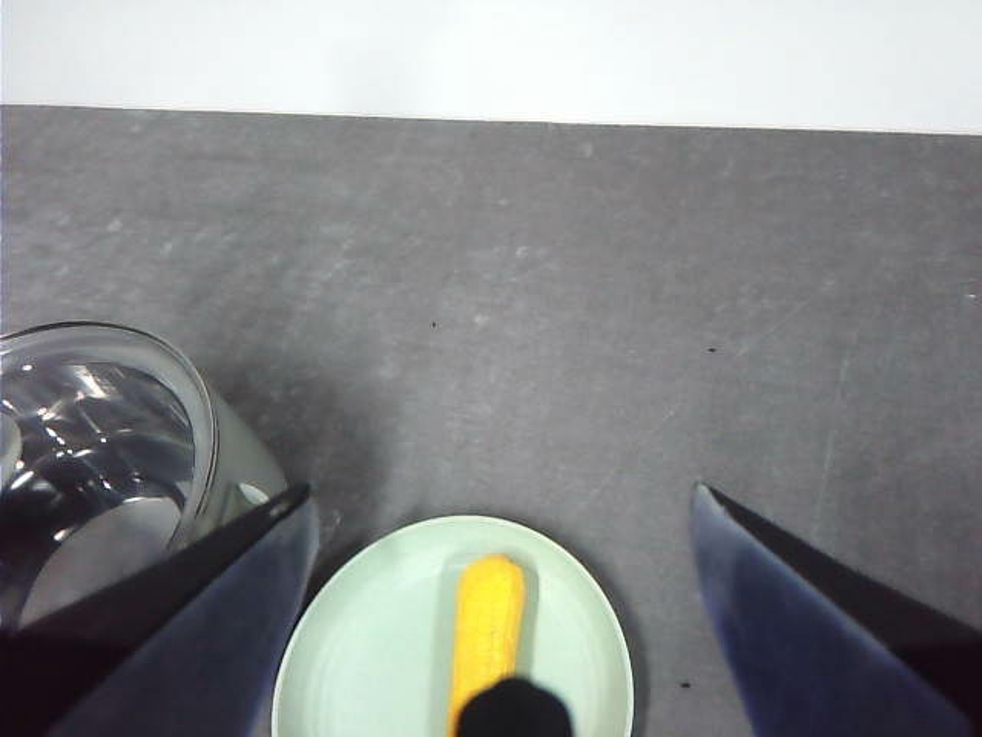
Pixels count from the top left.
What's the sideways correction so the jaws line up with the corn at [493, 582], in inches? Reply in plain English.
About 0.2 inches to the left.
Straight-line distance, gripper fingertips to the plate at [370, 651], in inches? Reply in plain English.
I estimate 12.8 inches.
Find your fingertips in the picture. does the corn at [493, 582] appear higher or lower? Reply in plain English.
In the picture, the corn at [493, 582] appears lower than the fingertips.
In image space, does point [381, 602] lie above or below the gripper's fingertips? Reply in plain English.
In the shot, point [381, 602] is below the gripper's fingertips.
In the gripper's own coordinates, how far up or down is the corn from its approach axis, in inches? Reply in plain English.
Move 7.3 inches down.
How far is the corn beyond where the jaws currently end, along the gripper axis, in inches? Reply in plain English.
It's 8.2 inches.
